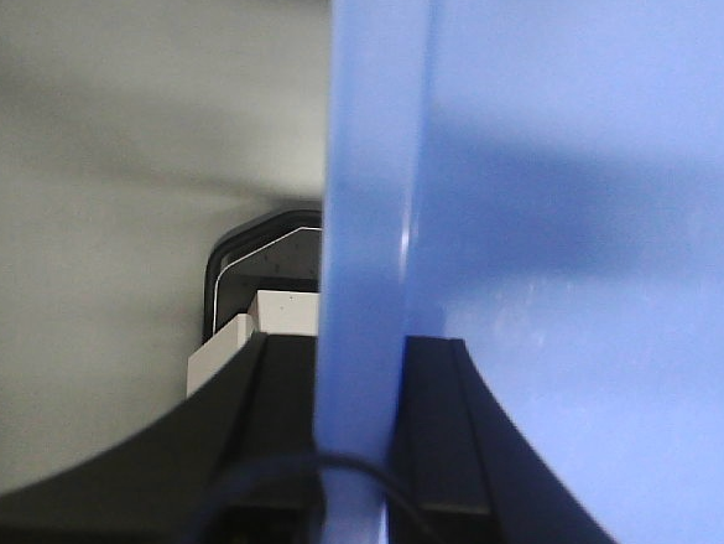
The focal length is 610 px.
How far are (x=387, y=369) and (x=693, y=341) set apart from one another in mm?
95

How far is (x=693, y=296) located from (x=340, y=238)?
101 mm

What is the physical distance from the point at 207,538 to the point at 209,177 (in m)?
0.936

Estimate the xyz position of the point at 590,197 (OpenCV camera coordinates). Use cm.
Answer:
(5.2, -1.7, 13.9)

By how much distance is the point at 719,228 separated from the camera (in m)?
0.149

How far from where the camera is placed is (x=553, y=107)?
132 millimetres

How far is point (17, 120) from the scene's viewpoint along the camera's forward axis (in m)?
0.934

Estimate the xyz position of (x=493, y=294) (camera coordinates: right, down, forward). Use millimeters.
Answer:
(30, 5, 141)

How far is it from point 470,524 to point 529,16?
0.103 m

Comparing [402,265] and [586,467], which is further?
[586,467]

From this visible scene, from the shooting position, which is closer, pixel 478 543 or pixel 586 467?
pixel 478 543

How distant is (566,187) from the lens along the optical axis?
13.8 centimetres

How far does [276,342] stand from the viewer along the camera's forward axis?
0.111 metres

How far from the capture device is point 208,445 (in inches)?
3.11

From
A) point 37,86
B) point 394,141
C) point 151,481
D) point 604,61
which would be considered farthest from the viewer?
point 37,86

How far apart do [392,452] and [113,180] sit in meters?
0.960

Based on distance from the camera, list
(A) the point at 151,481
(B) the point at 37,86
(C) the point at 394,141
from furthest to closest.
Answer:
(B) the point at 37,86 > (C) the point at 394,141 > (A) the point at 151,481

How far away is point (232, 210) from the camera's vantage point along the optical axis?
981mm

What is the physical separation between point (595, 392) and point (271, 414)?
3.64 inches

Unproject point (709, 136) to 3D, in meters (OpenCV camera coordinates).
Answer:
(0.081, -0.031, 0.143)

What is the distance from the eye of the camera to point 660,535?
6.82 inches

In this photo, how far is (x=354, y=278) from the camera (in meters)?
0.095

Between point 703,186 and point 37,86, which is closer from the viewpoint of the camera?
point 703,186
